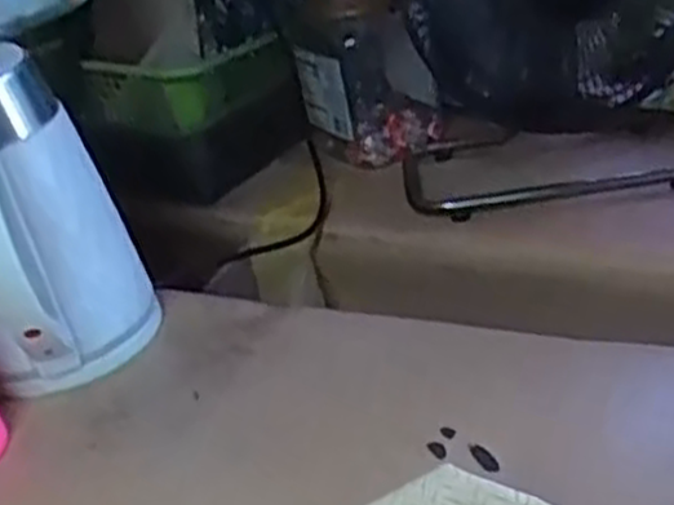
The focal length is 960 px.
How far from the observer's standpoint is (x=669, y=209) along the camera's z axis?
84.0 centimetres

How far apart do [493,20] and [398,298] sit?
270mm

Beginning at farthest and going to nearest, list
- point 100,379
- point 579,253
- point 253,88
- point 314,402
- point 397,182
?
point 253,88
point 397,182
point 579,253
point 100,379
point 314,402

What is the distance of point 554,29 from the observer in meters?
0.899

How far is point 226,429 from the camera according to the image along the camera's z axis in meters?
0.640

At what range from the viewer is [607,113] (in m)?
0.974

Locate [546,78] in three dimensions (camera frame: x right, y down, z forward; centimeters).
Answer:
(20.8, -17.0, 95.9)

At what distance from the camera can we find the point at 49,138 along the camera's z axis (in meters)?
0.702

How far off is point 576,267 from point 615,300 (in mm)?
44

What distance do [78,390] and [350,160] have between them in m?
0.430

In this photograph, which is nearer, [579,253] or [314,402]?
[314,402]

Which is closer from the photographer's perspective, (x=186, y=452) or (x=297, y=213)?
(x=186, y=452)

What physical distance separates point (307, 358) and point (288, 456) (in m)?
0.089

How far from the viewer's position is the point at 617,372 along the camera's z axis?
0.620 m

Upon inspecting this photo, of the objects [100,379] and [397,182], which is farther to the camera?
[397,182]

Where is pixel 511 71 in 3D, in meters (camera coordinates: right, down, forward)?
(0.175, -0.176, 0.964)

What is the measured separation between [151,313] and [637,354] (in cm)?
37.3

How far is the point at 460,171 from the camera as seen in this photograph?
3.291ft

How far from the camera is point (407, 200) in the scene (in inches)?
35.21

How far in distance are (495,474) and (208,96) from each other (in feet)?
1.852

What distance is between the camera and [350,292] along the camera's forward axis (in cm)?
93.0

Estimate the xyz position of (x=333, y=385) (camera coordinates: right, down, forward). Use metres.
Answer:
(-0.002, 0.090, 0.645)

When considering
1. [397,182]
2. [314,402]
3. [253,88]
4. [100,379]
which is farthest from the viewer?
[253,88]
